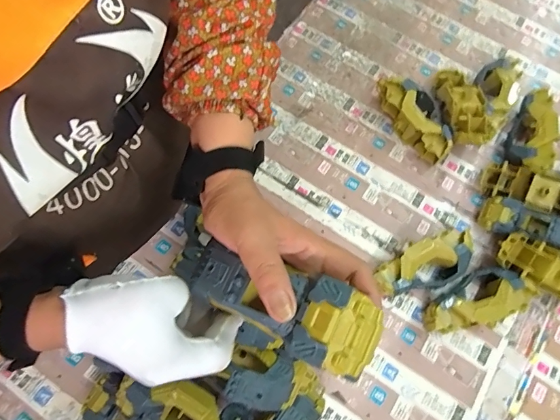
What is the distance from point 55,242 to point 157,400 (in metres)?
0.204

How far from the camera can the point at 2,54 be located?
0.192 m

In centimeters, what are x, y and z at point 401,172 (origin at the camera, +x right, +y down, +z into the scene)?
(20.9, -6.5, 68.7)

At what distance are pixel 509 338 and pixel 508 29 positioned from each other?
61.9 cm

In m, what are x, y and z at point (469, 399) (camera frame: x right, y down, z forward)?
(0.266, 0.266, 0.559)

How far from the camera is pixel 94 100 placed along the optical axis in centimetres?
24.3

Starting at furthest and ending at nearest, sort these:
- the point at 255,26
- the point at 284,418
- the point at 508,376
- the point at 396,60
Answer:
the point at 396,60
the point at 508,376
the point at 284,418
the point at 255,26

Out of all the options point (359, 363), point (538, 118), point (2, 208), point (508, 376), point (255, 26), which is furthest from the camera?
point (538, 118)

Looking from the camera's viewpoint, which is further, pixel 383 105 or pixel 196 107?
pixel 383 105

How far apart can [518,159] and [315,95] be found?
1.175ft

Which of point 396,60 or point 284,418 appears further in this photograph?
point 396,60

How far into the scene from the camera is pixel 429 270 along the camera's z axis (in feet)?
2.027

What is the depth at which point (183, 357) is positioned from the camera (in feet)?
0.957

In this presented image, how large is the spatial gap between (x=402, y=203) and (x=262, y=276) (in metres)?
0.454

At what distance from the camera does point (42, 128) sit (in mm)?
238

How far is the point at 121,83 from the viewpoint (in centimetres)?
24.7

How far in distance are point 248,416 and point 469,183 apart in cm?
51.3

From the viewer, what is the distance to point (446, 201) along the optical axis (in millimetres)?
667

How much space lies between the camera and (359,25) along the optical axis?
79.6 centimetres

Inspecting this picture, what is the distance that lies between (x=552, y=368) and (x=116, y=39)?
2.262ft

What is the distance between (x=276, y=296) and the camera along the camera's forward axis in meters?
0.267

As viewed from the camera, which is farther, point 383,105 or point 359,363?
point 383,105

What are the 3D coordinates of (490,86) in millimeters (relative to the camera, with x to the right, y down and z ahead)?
(375, -220, 711)
